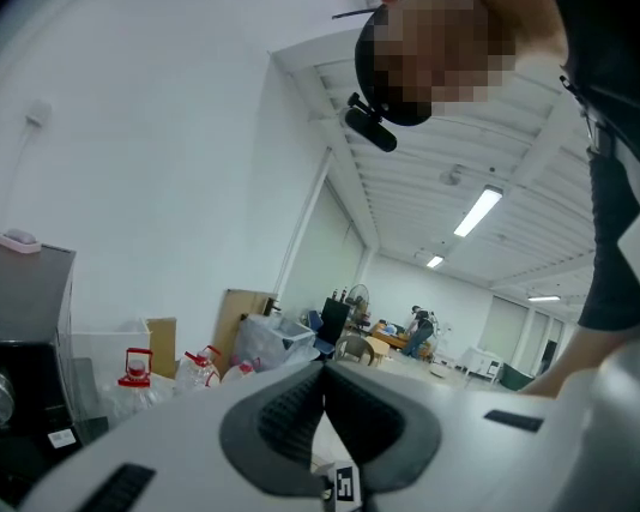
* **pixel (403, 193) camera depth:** 2504 mm
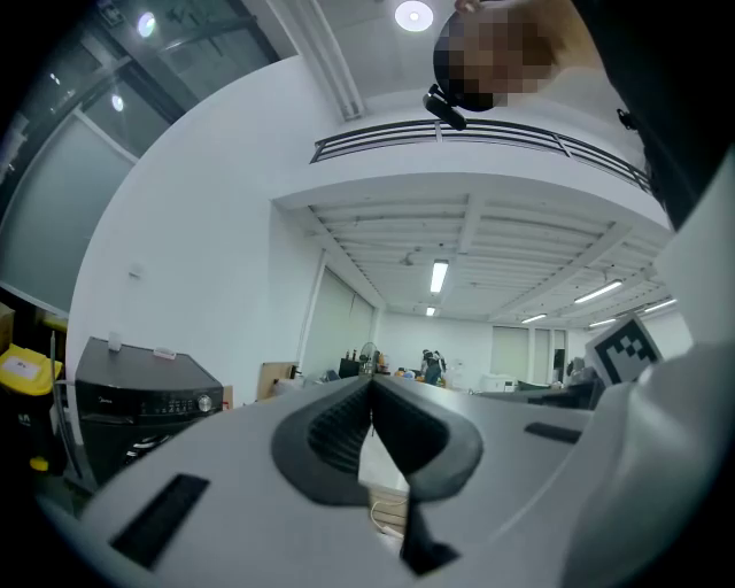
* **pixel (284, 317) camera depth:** 1911 mm
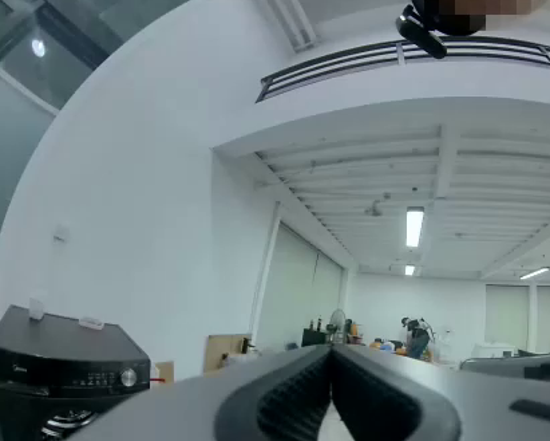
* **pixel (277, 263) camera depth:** 2936 mm
